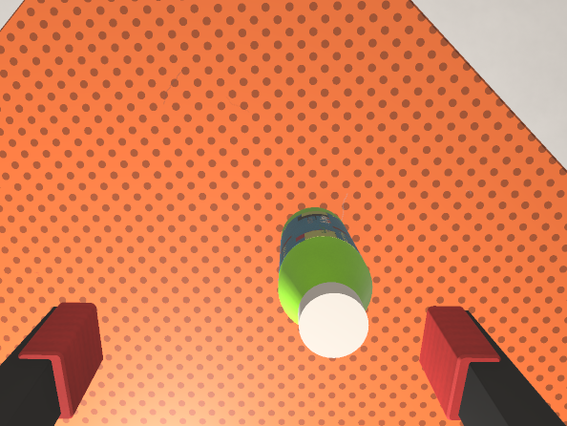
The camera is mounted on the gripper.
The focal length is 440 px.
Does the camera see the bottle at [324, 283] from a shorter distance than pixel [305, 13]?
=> Yes.
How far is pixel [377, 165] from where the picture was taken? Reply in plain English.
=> Estimated at 31.9 cm.
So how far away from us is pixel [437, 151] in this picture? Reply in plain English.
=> The camera is 31.6 cm from pixel [437, 151].
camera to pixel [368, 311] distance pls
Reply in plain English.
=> Depth: 34.1 cm.
